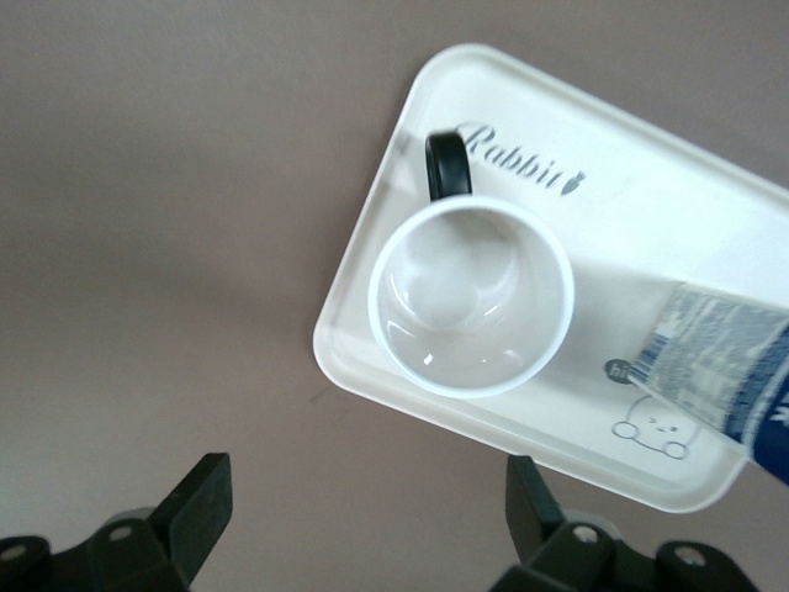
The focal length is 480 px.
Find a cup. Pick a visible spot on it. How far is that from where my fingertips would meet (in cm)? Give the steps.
Where the fingertips would meet: pixel (368, 481), depth ≈ 16.4 cm
Cup: pixel (471, 297), depth ≈ 30.6 cm
Ahead = object depth − fingertip depth = 30.6 − 16.4 = 14.2 cm
Right of the fingertips ≈ 5.7 cm
Down from the fingertips ≈ -6.4 cm
Total distance = √(ahead² + right² + down²) = √(14.2² + 5.7² + (-6.4)²) = 16.6 cm
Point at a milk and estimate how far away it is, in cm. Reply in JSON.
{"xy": [734, 371], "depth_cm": 22.7}
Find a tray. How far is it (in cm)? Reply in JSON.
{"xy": [641, 236], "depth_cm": 29.7}
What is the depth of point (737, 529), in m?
0.352
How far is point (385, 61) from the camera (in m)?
0.275
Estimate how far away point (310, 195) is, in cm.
29.4
